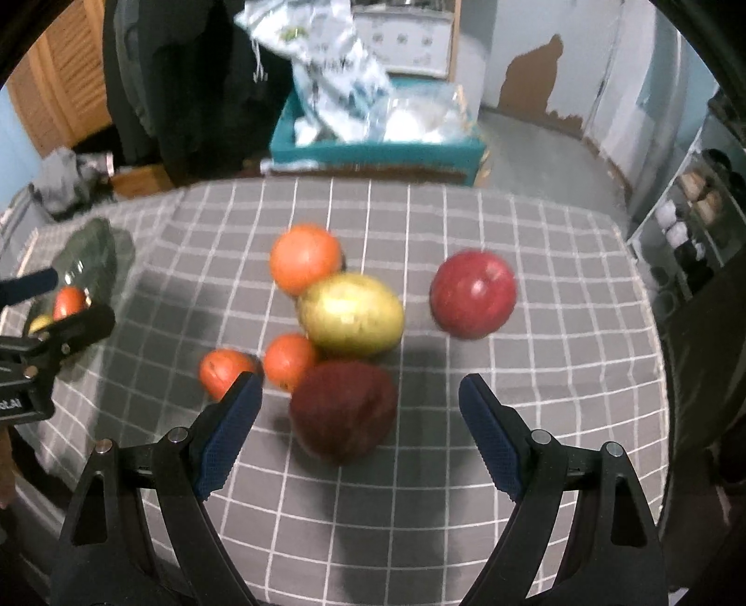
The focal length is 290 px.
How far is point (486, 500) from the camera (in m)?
0.167
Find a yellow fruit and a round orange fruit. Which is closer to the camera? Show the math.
Yellow fruit: at (350, 314), depth: about 19.1 cm
Round orange fruit: at (307, 253), depth: about 22.1 cm
Depths: 19.1 < 22.1
Answer: yellow fruit
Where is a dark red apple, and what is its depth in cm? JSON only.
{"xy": [472, 289], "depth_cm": 19.6}
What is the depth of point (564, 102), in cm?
98.9
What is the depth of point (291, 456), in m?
0.194
